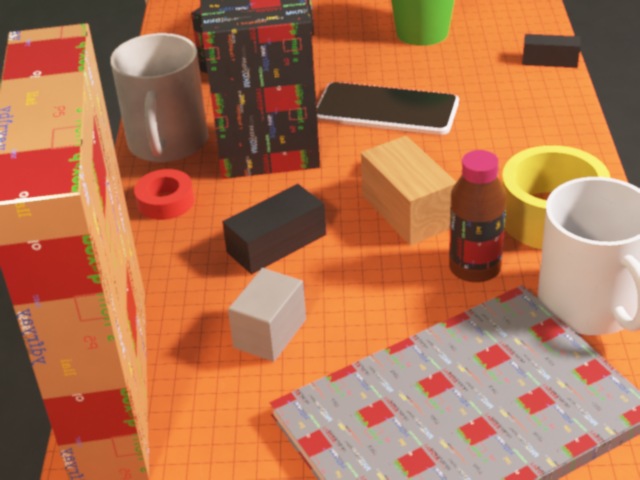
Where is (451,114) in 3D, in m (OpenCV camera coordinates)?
(0.138, -0.132, 1.175)

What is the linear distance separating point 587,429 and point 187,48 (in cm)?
56.7

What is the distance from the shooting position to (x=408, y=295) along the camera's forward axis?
979mm

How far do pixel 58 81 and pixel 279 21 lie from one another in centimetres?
31.1

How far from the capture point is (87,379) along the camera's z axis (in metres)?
0.764

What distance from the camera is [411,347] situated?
0.910 meters

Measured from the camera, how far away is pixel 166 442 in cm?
86.7

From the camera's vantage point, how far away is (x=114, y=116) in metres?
2.646

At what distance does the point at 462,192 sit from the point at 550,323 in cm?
13.0

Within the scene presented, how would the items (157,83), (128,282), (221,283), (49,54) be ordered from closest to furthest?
1. (49,54)
2. (128,282)
3. (221,283)
4. (157,83)

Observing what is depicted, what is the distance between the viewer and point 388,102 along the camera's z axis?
1.199 meters

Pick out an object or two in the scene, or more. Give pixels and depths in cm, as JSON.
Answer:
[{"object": "mug", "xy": [160, 101], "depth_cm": 110.5}]

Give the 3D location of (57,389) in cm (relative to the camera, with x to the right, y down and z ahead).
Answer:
(-18.0, 10.2, 76.6)

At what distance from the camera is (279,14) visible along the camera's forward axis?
40.72 inches

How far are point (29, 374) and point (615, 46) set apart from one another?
1.629m

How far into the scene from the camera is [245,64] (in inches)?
40.99

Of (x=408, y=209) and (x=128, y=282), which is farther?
(x=408, y=209)

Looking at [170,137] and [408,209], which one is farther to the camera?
[170,137]
